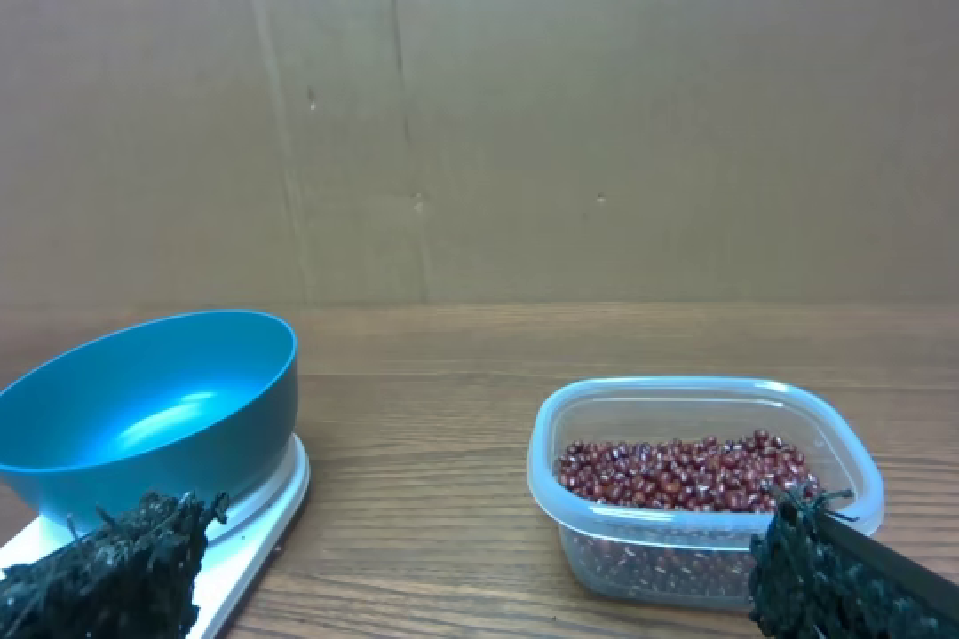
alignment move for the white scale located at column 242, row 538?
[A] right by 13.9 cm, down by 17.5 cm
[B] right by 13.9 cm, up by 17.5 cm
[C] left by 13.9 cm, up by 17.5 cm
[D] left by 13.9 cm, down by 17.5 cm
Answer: D
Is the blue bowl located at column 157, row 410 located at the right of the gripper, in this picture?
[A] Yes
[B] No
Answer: B
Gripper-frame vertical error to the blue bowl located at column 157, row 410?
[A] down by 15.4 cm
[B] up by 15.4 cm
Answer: A
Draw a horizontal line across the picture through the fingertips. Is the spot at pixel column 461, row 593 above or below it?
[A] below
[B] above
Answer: A
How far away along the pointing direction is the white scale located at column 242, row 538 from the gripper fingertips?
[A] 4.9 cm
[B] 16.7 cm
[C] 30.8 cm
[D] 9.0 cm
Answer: B
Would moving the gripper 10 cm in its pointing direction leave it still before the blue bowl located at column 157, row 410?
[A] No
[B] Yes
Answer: B
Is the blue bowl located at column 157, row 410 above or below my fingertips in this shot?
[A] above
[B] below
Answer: A
